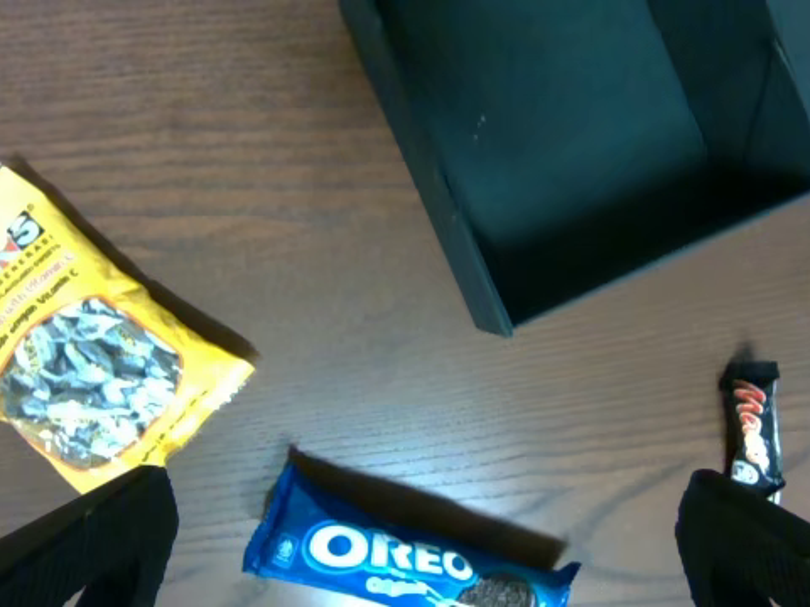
(1) Would moving the gripper 40 centimeters in its pointing direction leave it still before the yellow snack packet at 19,321? Return a boolean.
Solution: false
(2) Is the target, the yellow snack packet at 19,321, left or right of where the fingers are? Tell me briefly.
Solution: Hmm, left.
